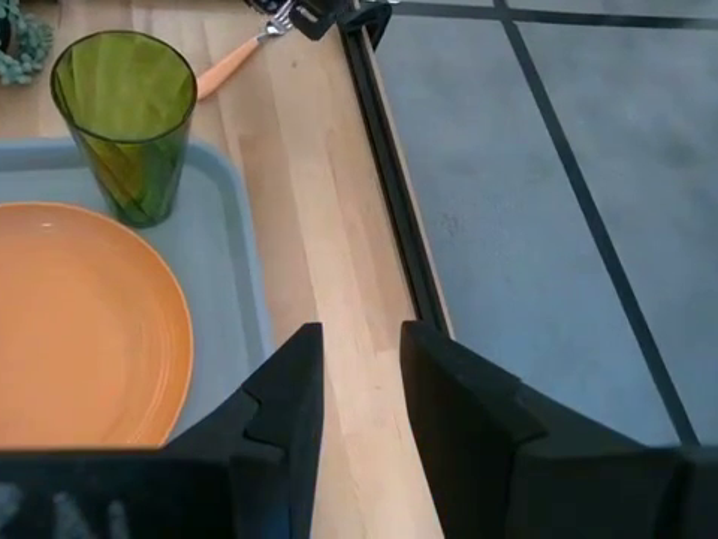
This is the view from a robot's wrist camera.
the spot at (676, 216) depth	189 centimetres.
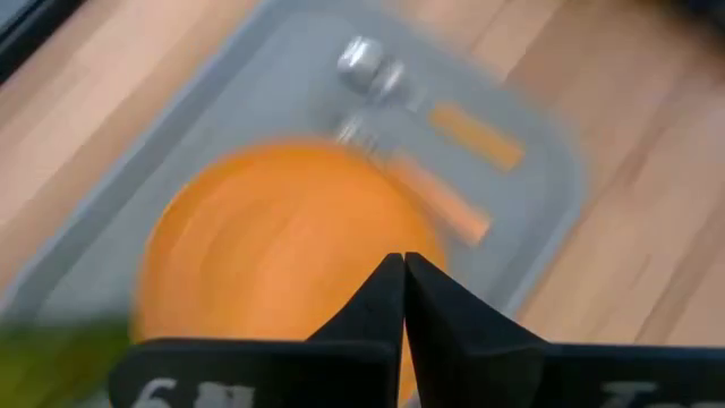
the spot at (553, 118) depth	35 centimetres.
